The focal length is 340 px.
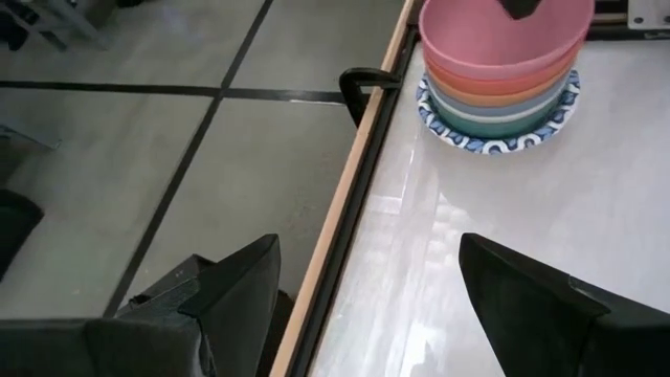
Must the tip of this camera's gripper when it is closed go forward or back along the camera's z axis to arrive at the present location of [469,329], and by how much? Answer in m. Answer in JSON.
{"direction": "forward", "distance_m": 0.252}

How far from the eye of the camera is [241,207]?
4.521 ft

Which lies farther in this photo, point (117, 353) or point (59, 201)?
point (59, 201)

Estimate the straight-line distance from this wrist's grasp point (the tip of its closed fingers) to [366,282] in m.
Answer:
0.33

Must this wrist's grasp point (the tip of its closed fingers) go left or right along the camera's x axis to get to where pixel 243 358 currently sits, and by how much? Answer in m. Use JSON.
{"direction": "left", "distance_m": 0.032}

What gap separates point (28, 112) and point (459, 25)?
290.9 cm

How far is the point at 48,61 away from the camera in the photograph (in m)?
2.46

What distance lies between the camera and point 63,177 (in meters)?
1.83

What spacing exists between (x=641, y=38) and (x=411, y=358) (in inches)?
19.53

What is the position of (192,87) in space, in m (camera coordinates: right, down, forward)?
(-0.781, -0.559, 1.810)

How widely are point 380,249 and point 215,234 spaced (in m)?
1.09

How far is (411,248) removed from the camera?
417 millimetres

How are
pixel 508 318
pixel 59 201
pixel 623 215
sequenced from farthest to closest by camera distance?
pixel 59 201 → pixel 623 215 → pixel 508 318

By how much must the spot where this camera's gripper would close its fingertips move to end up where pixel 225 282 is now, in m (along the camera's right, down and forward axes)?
(-0.034, 0.001, -0.037)

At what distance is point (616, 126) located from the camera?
1.307 ft

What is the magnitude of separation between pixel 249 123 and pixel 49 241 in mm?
1160

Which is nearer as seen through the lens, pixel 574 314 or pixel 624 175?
pixel 574 314

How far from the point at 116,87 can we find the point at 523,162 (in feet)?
7.74

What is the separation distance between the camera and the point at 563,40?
12.01 inches

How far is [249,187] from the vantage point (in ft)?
4.61

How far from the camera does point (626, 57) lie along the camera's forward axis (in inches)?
16.91

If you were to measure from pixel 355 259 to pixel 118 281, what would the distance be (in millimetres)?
1393

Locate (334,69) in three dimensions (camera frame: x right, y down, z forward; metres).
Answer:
(-0.014, -0.552, 1.533)

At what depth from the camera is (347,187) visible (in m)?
0.46

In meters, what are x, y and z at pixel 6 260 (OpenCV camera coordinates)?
(-1.606, 0.334, 1.628)

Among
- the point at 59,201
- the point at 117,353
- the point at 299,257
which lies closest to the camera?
the point at 117,353

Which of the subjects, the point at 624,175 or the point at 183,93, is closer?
the point at 624,175
